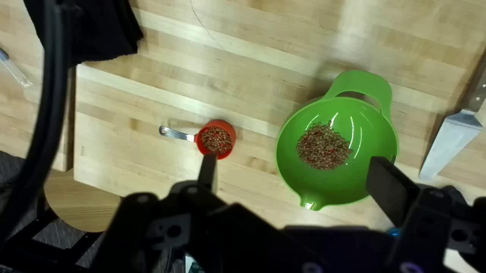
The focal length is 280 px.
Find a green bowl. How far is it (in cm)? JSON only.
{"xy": [341, 184], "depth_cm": 50.4}
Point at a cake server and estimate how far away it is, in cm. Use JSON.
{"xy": [451, 140], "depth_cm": 47.2}
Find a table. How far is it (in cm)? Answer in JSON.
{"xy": [246, 90], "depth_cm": 51.2}
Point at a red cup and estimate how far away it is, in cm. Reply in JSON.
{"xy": [217, 124], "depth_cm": 51.1}
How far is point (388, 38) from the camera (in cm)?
44.7
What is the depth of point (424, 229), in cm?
8.7
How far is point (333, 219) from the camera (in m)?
0.588
